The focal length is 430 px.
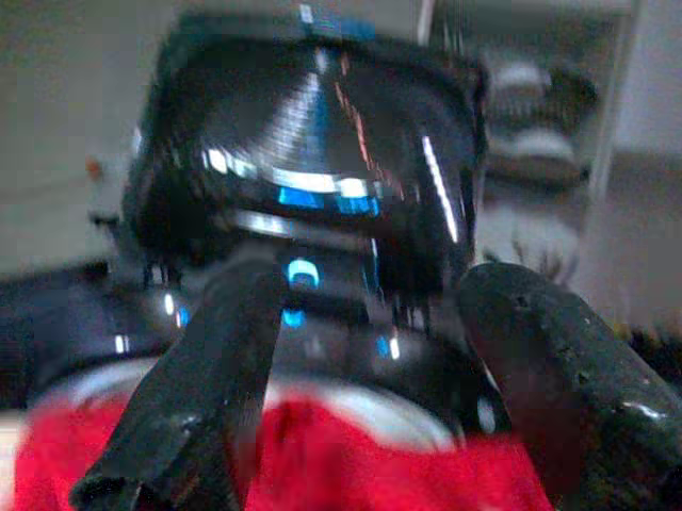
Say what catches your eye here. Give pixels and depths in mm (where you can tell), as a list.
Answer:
- red fabric (319, 458)
- lit control panel (304, 197): 557 mm

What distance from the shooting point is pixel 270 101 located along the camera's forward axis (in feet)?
1.908

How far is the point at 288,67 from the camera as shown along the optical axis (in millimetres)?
603

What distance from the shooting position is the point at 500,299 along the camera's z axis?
3.21 inches

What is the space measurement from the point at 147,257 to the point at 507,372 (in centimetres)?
57.4

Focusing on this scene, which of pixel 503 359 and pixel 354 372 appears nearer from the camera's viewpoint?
pixel 503 359

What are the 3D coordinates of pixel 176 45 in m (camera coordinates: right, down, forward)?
(-0.238, -0.299, 0.621)

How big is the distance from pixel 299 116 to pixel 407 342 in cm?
33.1

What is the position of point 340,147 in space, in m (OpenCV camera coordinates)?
(-0.001, -0.137, 0.568)

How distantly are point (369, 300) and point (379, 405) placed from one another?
0.133 m

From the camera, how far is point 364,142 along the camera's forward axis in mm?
570

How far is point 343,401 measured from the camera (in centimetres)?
54.5

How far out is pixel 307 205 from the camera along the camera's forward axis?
0.557 meters

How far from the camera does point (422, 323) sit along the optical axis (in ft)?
1.911

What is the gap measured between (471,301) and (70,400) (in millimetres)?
504

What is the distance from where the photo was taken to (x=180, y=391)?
0.061 metres

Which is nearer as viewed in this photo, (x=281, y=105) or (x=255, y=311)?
(x=255, y=311)
